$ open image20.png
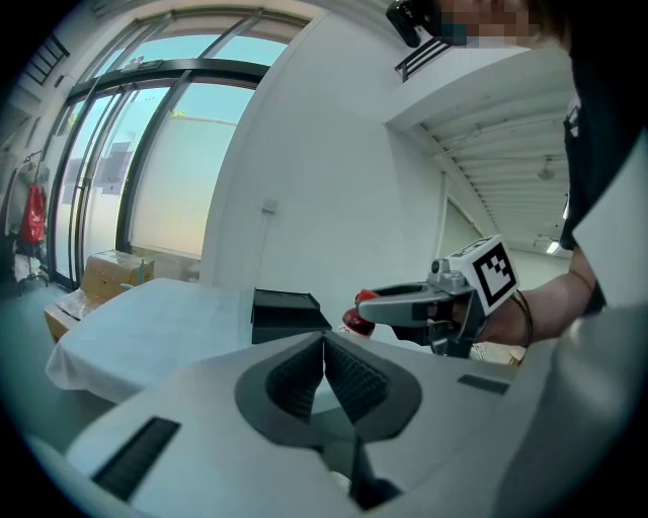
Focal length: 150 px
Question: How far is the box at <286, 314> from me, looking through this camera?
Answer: approximately 516 millimetres

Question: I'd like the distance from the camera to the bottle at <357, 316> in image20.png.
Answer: approximately 172 millimetres

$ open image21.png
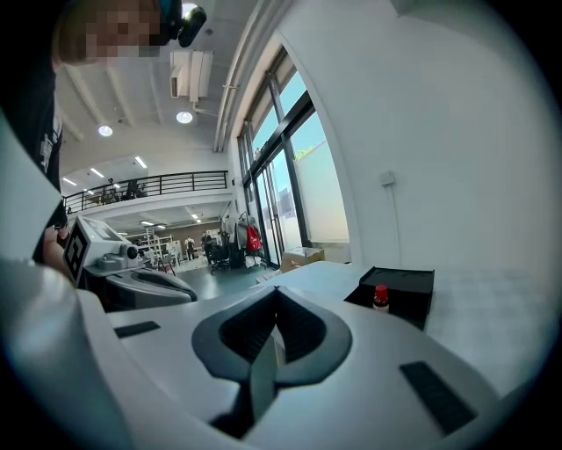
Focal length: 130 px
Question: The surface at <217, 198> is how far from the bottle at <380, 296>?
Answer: approximately 5334 millimetres

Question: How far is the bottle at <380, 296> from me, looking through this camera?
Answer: approximately 274 millimetres

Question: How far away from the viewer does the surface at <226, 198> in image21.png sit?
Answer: approximately 4899 millimetres

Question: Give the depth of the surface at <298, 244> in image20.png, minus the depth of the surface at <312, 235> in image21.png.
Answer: -873 millimetres

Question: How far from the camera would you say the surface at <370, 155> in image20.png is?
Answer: approximately 1173 millimetres

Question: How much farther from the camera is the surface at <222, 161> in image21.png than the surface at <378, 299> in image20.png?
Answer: 4885 millimetres

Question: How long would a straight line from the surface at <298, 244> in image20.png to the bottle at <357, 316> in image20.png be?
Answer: approximately 938 millimetres

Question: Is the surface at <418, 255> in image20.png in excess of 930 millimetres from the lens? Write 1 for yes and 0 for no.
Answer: 1

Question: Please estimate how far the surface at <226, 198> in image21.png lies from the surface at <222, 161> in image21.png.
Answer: approximately 1676 millimetres

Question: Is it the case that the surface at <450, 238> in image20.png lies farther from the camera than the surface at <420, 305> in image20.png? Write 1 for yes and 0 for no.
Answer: 1

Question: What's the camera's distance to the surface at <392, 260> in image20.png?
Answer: approximately 1428 millimetres

